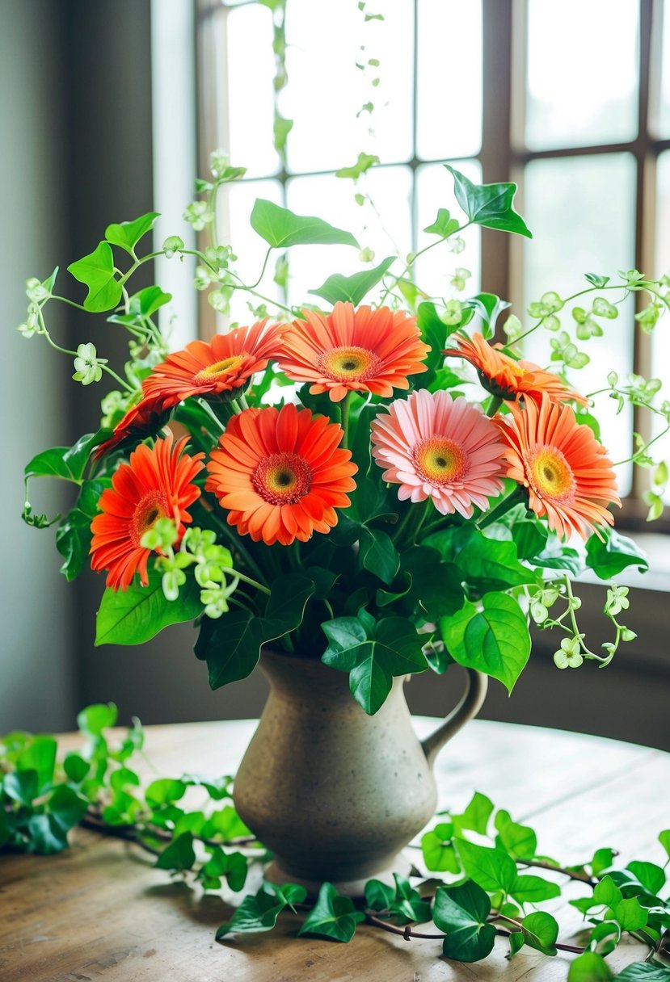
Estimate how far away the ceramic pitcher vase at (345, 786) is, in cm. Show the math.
Edges: (263, 710), (480, 710)
Real span ≈ 15.9 cm
Span in the image = 480 − 263 = 217 px
Focal length ≈ 1030 px
Distance = focal length × real span / span in the image = 1030 × 15.9 / 217 = 75.5 cm
